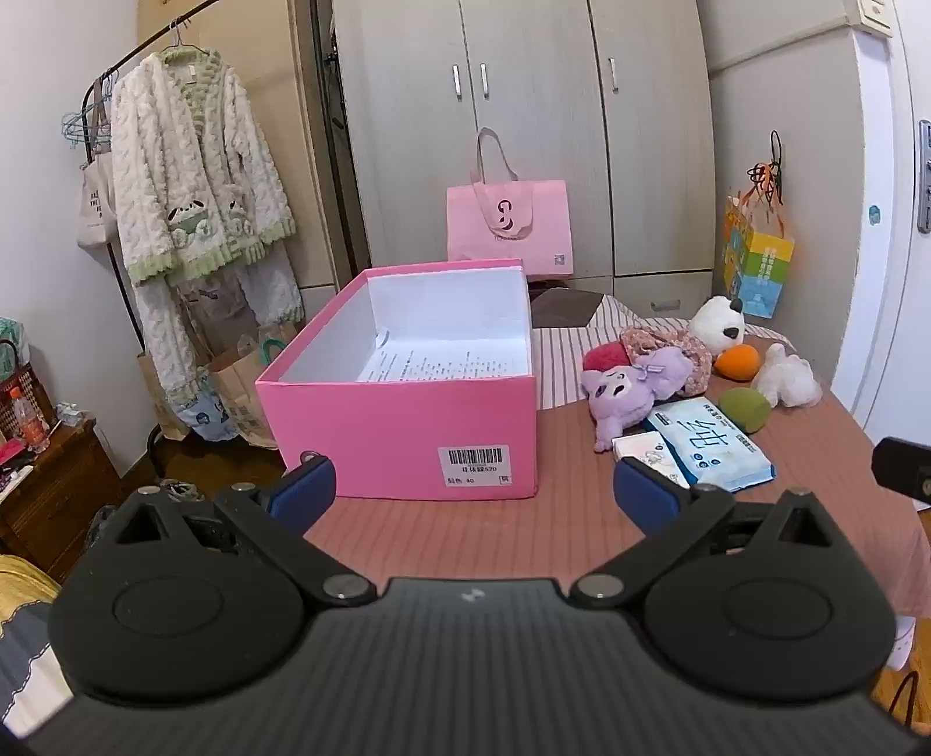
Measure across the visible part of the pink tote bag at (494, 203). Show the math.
True size ≈ 31.1 cm
Opposite edges: (446, 204), (567, 202)
Size in pixels = √((567 − 446)² + (204 − 202)²) = 121 px
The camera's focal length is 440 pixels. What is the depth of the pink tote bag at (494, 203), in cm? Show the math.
Depth = focal length × true size ÷ size in pixels = 440 × 31.1 ÷ 121 = 113.1 cm
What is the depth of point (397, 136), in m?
1.063
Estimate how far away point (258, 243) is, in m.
1.126
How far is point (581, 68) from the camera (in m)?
0.956
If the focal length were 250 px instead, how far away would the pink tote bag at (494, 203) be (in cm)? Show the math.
Depth = focal length × true size ÷ size in pixels = 250 × 31.1 ÷ 121 = 64.3 cm
